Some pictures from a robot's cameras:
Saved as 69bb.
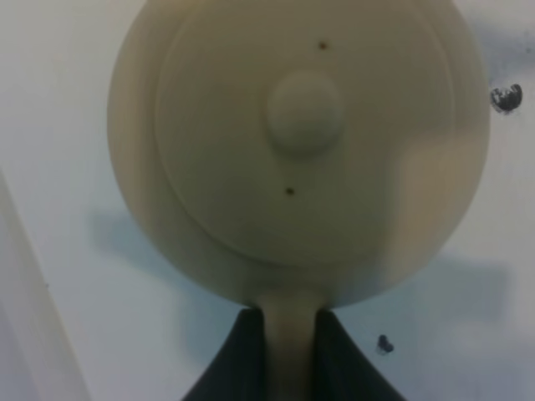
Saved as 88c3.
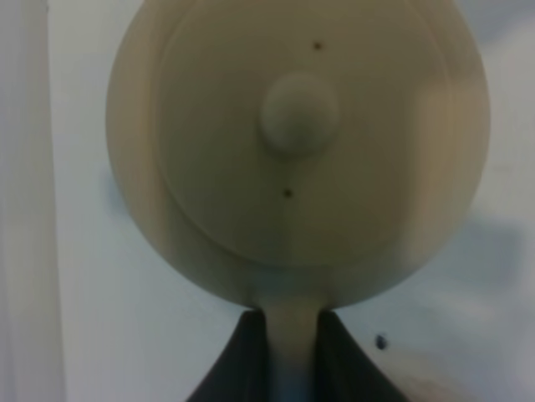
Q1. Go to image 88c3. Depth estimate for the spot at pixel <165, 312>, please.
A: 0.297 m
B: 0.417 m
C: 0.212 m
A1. A: 0.297 m

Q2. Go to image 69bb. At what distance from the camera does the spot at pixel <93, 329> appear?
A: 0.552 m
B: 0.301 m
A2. B: 0.301 m

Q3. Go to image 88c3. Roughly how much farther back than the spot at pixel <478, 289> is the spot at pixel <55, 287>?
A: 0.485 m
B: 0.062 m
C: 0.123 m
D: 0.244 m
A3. C: 0.123 m

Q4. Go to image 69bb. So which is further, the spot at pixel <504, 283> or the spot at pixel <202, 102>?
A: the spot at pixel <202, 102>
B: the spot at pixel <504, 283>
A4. B: the spot at pixel <504, 283>

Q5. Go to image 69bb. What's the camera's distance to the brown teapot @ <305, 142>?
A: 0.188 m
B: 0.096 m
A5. B: 0.096 m

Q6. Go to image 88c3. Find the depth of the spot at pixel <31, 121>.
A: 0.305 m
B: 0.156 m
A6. A: 0.305 m

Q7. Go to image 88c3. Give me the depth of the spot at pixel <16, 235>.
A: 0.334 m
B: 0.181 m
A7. A: 0.334 m

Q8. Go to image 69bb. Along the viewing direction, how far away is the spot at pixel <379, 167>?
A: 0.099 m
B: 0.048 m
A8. A: 0.099 m

